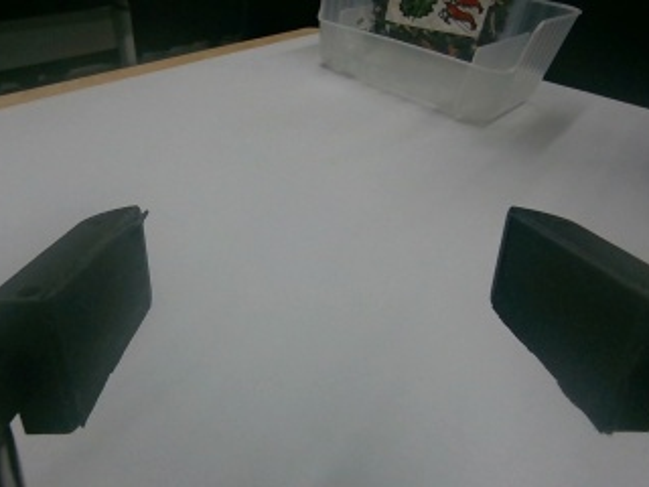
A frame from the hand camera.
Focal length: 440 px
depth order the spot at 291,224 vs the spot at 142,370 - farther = The spot at 291,224
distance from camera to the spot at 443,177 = 34.8 cm
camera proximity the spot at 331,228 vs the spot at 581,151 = The spot at 331,228
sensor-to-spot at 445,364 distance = 20.7 cm
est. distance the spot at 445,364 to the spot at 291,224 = 12.3 cm
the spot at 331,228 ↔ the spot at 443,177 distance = 11.9 cm
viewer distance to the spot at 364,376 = 19.6 cm
